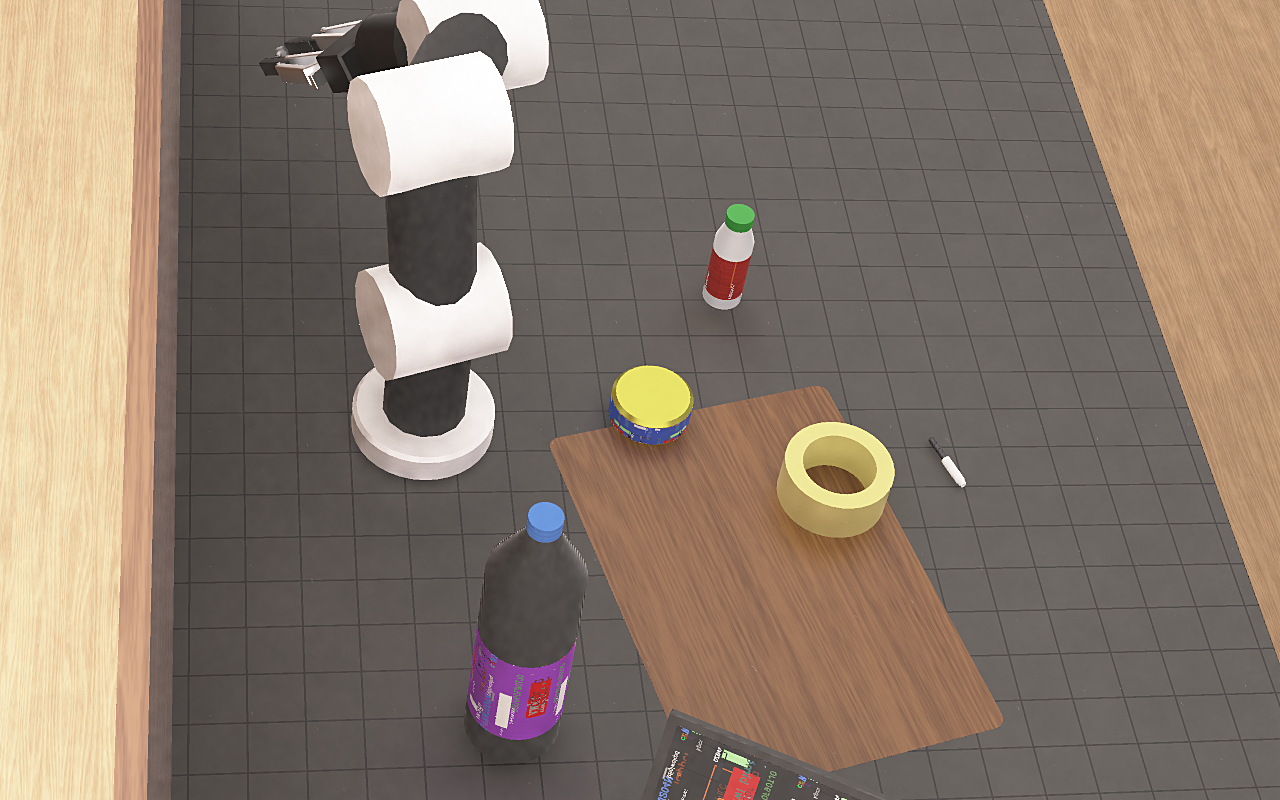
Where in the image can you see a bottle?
[525,639]

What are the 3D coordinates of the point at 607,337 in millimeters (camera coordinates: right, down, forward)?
(-35, -67, 2443)

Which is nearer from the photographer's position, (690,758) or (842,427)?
(690,758)

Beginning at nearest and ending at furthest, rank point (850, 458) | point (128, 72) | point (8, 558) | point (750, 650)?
point (750, 650), point (850, 458), point (8, 558), point (128, 72)

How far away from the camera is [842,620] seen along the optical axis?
2239 mm

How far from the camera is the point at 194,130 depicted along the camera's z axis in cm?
256.3

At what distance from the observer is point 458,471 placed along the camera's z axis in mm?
2287

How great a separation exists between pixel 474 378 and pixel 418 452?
0.115m

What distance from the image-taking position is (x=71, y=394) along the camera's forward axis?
11.197 ft

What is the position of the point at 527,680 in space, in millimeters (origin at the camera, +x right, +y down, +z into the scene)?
(-97, 243, 1983)

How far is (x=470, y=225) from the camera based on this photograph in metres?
2.113

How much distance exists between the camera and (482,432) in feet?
7.507

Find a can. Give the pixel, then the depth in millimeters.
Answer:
(650, 405), 2341 millimeters

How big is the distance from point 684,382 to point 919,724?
0.439 meters

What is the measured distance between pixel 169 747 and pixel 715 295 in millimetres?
817

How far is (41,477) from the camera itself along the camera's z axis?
3306 millimetres

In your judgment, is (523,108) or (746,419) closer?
(746,419)

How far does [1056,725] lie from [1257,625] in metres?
0.264

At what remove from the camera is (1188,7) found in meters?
4.396
